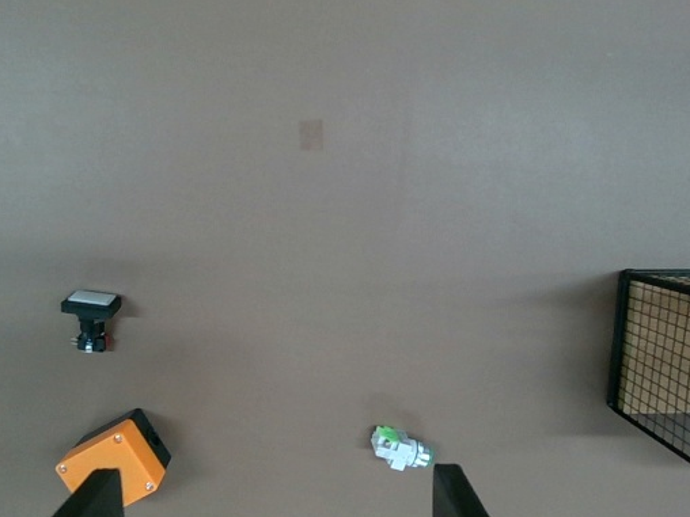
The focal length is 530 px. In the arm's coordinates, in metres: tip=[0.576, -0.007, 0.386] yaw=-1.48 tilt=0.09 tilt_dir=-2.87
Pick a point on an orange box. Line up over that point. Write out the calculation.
Orange box: at (116, 456)
Going straight down, the gripper lands at: (298, 273)
Error right in the picture ≈ -0.182 m
Error up in the picture ≈ -0.168 m
Picture right, in the arm's axes = (cos(yaw), sin(yaw)) = (cos(-1.48), sin(-1.48)) = (0.091, -0.996)
Picture up, in the arm's axes = (-sin(yaw), cos(yaw)) = (0.996, 0.091)
Move = error right * picture right + error up * picture up = -0.182 * (0.091, -0.996) + (-0.168) * (0.996, 0.091) = (-0.184, 0.166) m
New position = tip + move = (0.576, -0.007) + (-0.184, 0.166) = (0.392, 0.159) m
Distance to move = sqrt((-0.184)^2 + 0.166^2) = 0.248 m
Lined up before moving (within 0.02 m)? 0.248 >= 0.02, so no
